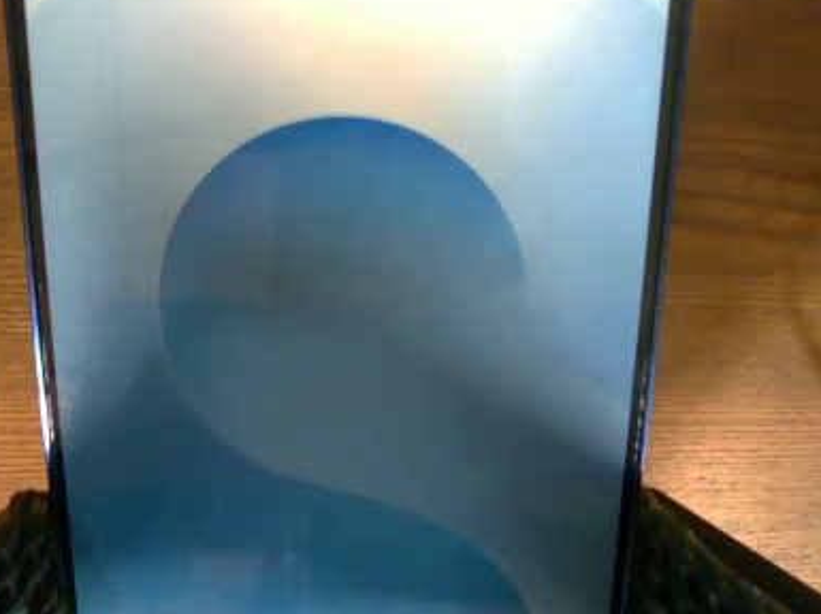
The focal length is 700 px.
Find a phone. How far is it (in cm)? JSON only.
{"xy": [350, 88], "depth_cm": 7.4}
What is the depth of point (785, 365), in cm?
25.5
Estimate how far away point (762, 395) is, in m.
0.254
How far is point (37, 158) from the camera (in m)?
0.073
